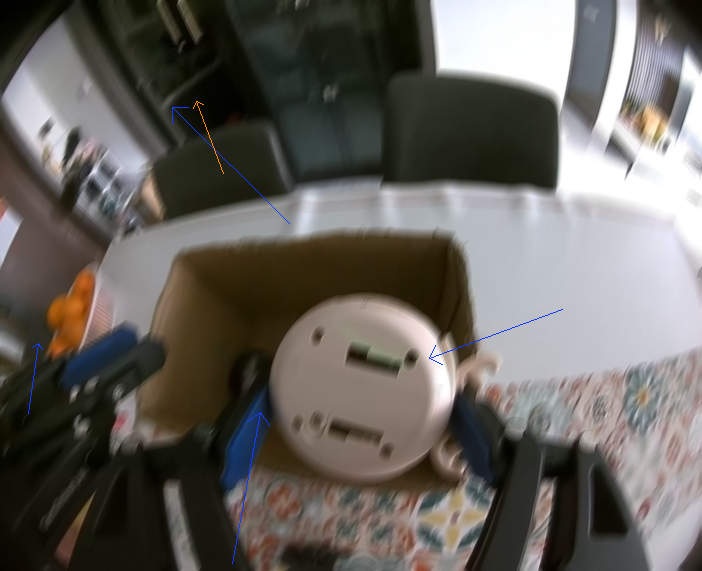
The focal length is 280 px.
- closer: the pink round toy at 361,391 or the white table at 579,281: the pink round toy
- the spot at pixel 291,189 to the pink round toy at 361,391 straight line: 18.1 inches
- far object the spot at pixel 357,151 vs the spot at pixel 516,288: the spot at pixel 357,151
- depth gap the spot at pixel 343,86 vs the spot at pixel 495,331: 29.7 inches
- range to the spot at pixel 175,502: 9.3 inches
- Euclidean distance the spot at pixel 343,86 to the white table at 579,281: 48.2 inches
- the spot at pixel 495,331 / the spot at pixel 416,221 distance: 7.2 inches
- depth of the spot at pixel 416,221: 14.5 inches
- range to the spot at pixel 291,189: 18.8 inches
